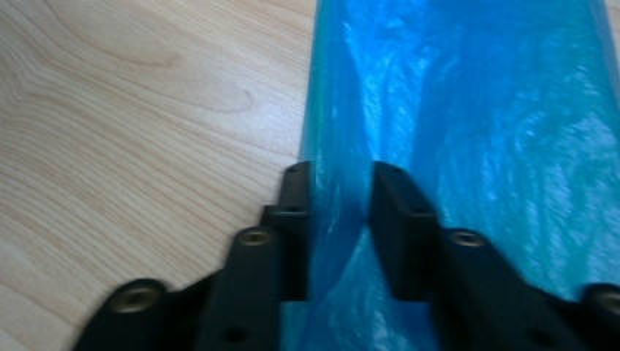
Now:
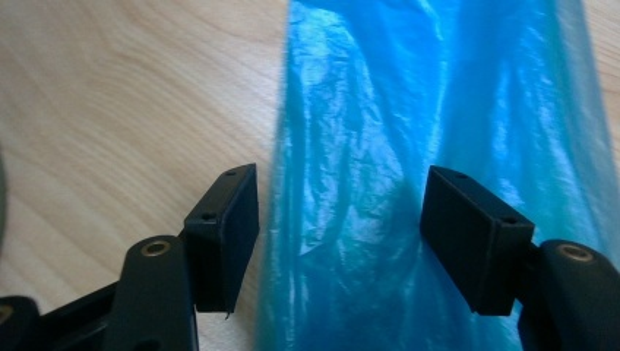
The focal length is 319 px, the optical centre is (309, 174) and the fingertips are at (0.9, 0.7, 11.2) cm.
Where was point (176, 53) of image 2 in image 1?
[85, 86]
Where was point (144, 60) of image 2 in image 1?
[54, 96]
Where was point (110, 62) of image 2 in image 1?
[22, 101]
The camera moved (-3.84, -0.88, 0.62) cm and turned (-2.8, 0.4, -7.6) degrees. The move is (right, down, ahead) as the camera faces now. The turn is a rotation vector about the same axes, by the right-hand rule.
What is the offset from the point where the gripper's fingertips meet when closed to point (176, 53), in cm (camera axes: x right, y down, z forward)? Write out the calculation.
Match in image 1: (85, 86)
Lens distortion: small
Corrected for the turn = (85, 86) rotated by (2.8, -0.4, 7.6) degrees = (93, 39)
Parallax in x = 93 − 176 = -83 px
Pixels from centre = 93 − 309 = -216 px
Depth = (focal length × move right − pixels from centre × move ahead) / parallax = (319 × (-3.84) − (-216) × 0.62) / (-83) = (-1224.96 − (-133.92)) / (-83) = -1091.04 / (-83) = 13.1 cm
Right of the camera = (x − centre x) × depth / focal length = (176 − 309) × 13.1 / 319 = -5.5 cm
Down from the camera = (y − centre y) × depth / focal length = (53 − 174) × 13.1 / 319 = -5.0 cm
From the fingertips = (right, down, depth) − fingertips = (-5.5, -5.0, 13.1) − (0.9, 0.7, 11.2) = (-6.4, -5.7, 1.9) cm
Is that point where the fingertips would close? no
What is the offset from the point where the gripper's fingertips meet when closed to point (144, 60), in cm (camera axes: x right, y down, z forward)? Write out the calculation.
Match in image 1: (54, 96)
Lens distortion: small
Corrected for the turn = (54, 96) rotated by (2.8, -0.4, 7.6) degrees = (60, 45)
Parallax in x = 60 − 144 = -84 px
Pixels from centre = 60 − 309 = -249 px
Depth = (focal length × move right − pixels from centre × move ahead) / parallax = (319 × (-3.84) − (-249) × 0.62) / (-84) = (-1224.96 − (-154.38)) / (-84) = -1070.58 / (-84) = 12.7 cm
Right of the camera = (x − centre x) × depth / focal length = (144 − 309) × 12.7 / 319 = -6.6 cm
Down from the camera = (y − centre y) × depth / focal length = (60 − 174) × 12.7 / 319 = -4.5 cm
From the fingertips = (right, down, depth) − fingertips = (-6.6, -4.5, 12.7) − (0.9, 0.7, 11.2) = (-7.5, -5.2, 1.5) cm
Is that point where the fingertips would close? no
